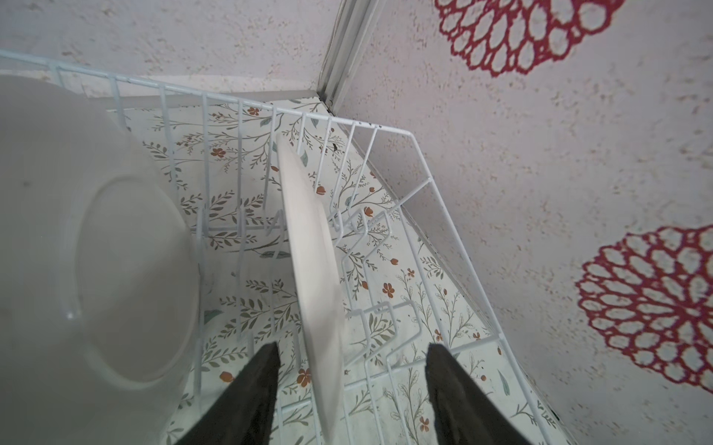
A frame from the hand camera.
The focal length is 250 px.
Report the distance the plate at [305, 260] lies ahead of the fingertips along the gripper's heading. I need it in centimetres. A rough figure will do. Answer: About 2 cm
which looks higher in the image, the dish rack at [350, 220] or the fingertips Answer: The dish rack at [350, 220]
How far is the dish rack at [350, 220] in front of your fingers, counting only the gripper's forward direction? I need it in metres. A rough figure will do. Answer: About 0.23 m
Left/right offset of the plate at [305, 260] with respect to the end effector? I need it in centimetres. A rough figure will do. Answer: 2 cm left
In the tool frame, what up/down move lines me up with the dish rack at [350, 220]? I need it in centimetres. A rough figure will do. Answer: 6 cm down
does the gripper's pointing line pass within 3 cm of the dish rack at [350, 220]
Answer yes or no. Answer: No
